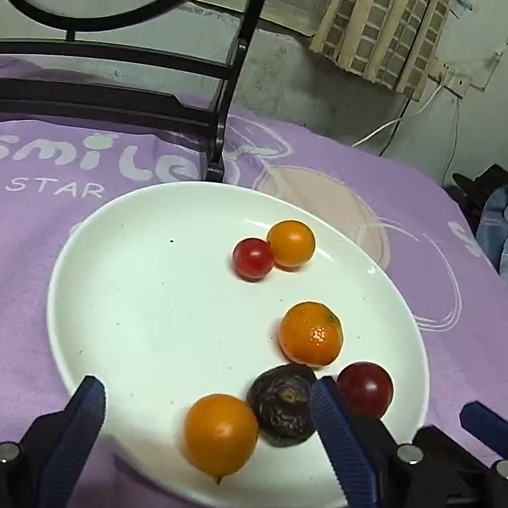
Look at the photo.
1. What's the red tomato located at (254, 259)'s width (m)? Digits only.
0.030
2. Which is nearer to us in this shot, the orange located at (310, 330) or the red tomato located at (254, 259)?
orange
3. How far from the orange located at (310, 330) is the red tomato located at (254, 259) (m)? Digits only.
0.070
